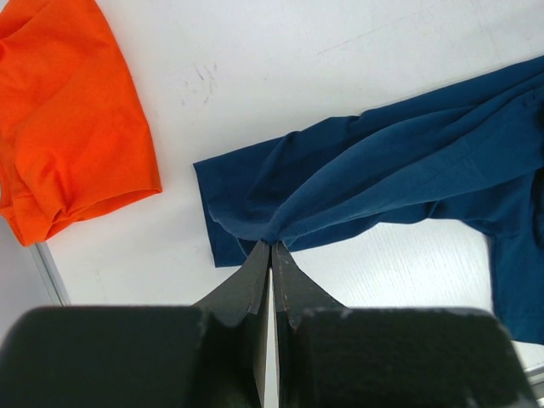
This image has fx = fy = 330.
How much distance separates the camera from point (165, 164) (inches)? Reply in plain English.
Roughly 16.0in from the viewpoint.
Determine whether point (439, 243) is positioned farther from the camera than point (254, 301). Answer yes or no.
yes
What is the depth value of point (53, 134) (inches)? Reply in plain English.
Its depth is about 15.1in.
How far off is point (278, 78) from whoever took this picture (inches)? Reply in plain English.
15.5in, roughly.
